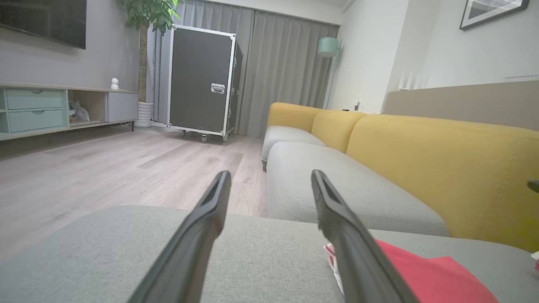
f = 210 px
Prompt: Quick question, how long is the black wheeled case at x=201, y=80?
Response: Somewhere around 117.0cm.

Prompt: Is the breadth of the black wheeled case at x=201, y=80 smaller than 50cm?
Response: No.

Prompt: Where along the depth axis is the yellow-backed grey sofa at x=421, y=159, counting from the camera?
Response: It's roughly 87.9cm from the lens.

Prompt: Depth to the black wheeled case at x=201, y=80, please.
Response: It's about 239.0cm away.

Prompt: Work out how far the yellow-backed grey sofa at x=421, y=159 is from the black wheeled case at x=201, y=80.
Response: Looks like 229.4cm.

